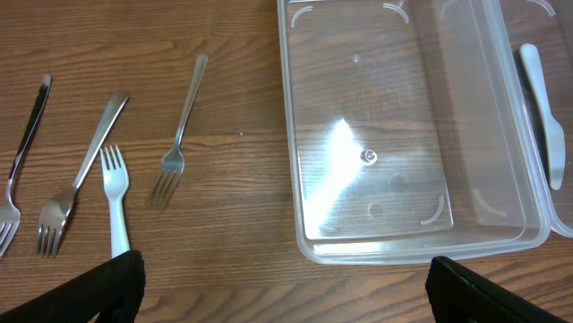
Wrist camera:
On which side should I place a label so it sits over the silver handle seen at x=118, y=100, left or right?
left

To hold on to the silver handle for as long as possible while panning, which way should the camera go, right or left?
left

